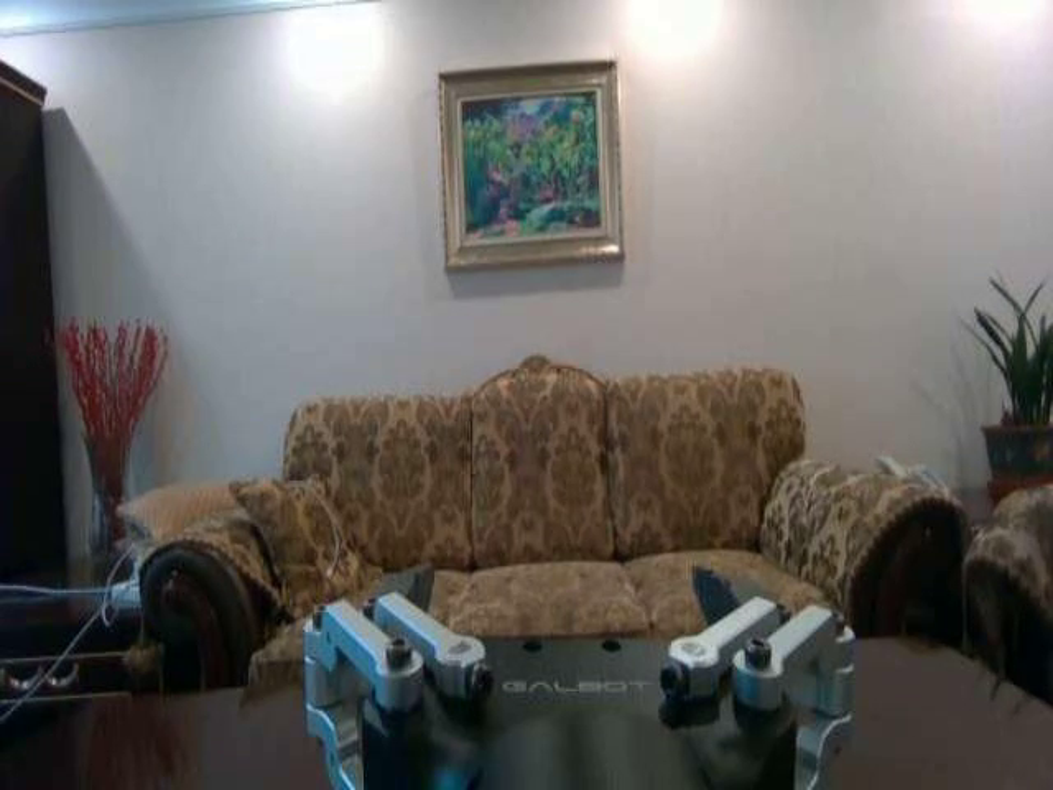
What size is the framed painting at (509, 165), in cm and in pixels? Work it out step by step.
True size ~ 76.7 cm
Edges: (443, 169), (618, 161)
Size in the image = sqrt((618 - 443)**2 + (169 - 161)**2) = 175 px
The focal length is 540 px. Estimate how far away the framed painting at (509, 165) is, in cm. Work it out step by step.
Distance = focal length * true size / size in the image = 540 * 76.7 / 175 = 236.7 cm
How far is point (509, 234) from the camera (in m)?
2.37
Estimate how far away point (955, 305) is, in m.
2.31
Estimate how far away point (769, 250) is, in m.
2.34
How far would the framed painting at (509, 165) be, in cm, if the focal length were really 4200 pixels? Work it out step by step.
Distance = focal length * true size / size in the image = 4200 * 76.7 / 175 = 1840.8 cm
